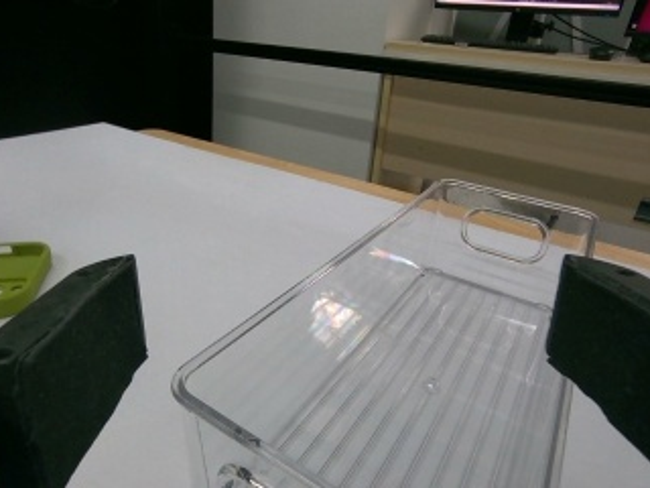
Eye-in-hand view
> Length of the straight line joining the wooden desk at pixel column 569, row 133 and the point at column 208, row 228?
approx. 123.5 centimeters
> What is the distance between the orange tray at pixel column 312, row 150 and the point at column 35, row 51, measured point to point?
not in view
